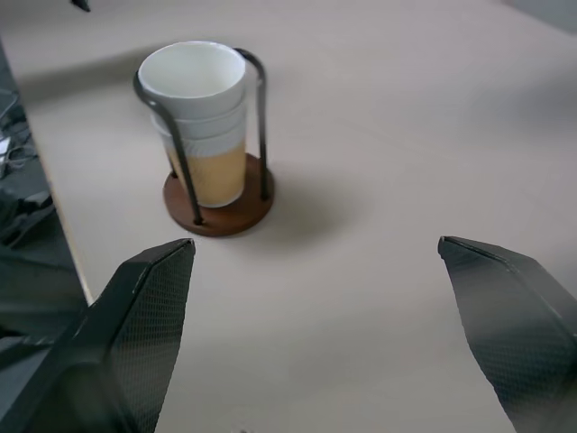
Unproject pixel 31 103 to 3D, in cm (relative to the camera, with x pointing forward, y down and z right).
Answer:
(41.9, -13.5, -30.1)

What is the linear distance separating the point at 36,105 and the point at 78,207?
18.4 centimetres

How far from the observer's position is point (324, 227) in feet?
1.054

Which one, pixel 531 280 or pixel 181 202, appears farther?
pixel 181 202

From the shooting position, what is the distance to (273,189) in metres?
0.342

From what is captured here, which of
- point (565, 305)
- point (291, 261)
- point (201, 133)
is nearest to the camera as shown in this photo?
point (565, 305)

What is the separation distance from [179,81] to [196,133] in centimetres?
3.8

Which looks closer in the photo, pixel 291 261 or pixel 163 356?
pixel 163 356

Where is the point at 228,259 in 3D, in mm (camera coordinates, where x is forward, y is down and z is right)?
(299, 36, -47)

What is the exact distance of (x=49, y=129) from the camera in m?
0.392

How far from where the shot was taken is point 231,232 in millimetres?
311

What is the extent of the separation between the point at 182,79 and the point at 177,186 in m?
0.118

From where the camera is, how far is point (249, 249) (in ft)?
1.003

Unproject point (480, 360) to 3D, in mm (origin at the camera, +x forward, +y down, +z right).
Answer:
(81, 33, 45)

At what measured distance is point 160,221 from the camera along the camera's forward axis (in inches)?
12.61

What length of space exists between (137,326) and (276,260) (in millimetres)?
236

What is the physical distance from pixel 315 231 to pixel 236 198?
0.256 feet

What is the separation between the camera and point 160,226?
0.317m

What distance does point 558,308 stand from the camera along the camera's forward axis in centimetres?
6.3

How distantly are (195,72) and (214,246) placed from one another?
140 millimetres

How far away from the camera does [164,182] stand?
348 mm

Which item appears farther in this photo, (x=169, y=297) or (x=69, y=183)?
(x=69, y=183)

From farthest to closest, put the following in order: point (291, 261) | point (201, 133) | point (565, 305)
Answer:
point (291, 261)
point (201, 133)
point (565, 305)
